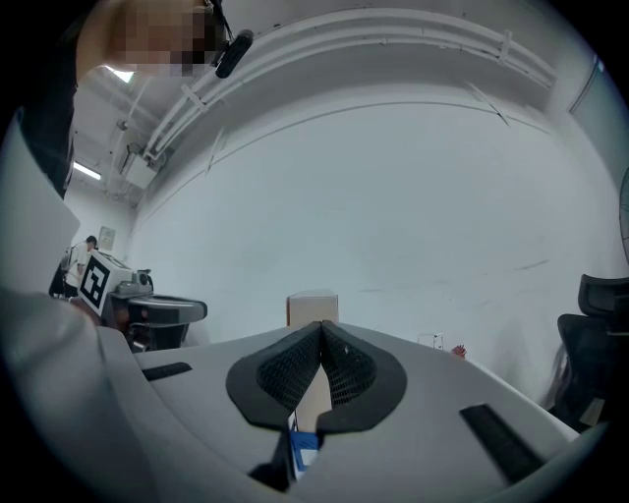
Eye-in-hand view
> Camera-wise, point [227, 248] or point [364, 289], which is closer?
point [364, 289]
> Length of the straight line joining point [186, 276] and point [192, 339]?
roughly 46.5 cm
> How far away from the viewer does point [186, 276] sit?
roughly 89.5 cm
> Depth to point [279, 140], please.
roughly 81.9 cm
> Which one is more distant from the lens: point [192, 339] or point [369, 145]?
point [192, 339]
